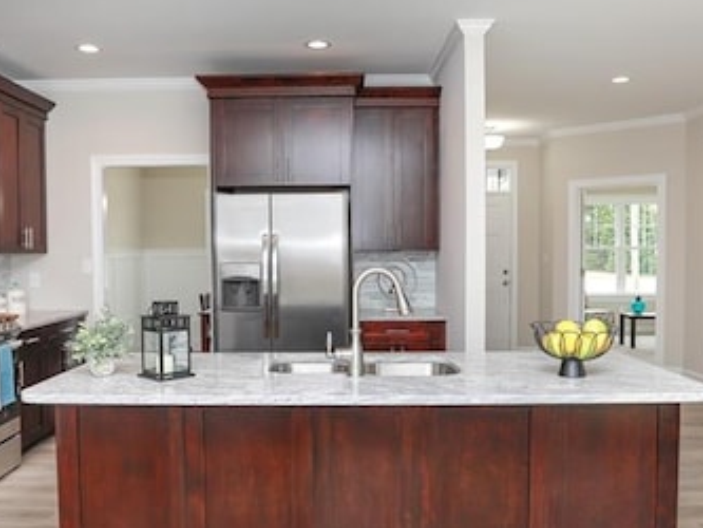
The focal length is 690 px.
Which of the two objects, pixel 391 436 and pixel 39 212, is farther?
pixel 39 212

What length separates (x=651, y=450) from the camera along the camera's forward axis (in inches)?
94.6

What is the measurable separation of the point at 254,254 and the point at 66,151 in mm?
1888

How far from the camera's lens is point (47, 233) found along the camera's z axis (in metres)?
5.36

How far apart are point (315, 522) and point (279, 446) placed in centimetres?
29

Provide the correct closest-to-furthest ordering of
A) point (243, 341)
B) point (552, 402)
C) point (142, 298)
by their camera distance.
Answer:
point (552, 402)
point (243, 341)
point (142, 298)

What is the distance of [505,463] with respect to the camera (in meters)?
2.39

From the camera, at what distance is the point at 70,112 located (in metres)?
5.40

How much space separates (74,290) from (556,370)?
4.01 m

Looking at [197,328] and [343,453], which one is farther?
[197,328]

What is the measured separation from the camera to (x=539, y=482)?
7.81 ft

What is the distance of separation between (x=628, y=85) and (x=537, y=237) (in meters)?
2.81

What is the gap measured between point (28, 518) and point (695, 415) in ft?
16.0

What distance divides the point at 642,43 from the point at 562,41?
0.54 meters

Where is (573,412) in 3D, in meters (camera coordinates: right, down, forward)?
(0.76, 0.51, 2.39)

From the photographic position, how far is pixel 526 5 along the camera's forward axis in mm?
3843

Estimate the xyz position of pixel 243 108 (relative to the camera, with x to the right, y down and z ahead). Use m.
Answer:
(-0.76, -1.08, 4.82)

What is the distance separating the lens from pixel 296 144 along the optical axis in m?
4.83

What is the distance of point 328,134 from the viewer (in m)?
4.84

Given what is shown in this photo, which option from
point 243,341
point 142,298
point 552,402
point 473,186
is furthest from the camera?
point 142,298

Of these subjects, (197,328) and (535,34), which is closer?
(535,34)

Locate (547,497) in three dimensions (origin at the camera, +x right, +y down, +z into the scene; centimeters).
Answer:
(67, 81, 238)

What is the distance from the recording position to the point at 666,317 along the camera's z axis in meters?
7.13
